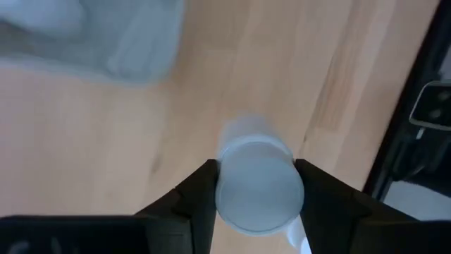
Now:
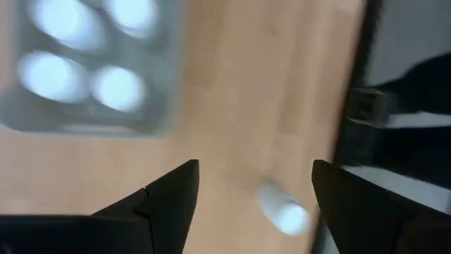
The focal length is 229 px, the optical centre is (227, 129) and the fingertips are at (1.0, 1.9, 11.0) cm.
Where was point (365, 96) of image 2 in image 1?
[437, 91]
